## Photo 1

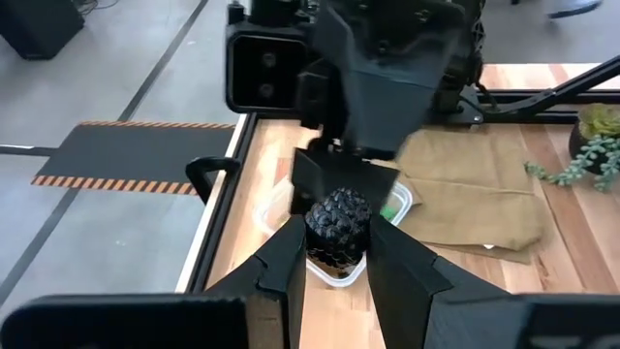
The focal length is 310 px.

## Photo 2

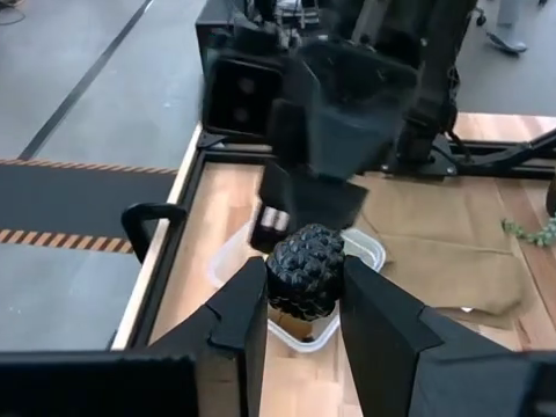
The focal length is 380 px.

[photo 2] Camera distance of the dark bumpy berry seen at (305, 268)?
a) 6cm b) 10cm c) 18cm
b
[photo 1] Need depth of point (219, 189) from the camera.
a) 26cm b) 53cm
b
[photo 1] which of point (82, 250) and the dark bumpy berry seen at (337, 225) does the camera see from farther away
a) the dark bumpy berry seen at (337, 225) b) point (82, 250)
b
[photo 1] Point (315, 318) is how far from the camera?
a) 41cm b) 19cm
a
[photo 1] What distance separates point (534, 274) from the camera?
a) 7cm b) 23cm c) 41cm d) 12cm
c
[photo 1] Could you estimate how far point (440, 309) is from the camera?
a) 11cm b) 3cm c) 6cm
c
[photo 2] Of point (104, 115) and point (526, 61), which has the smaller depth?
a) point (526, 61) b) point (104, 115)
b
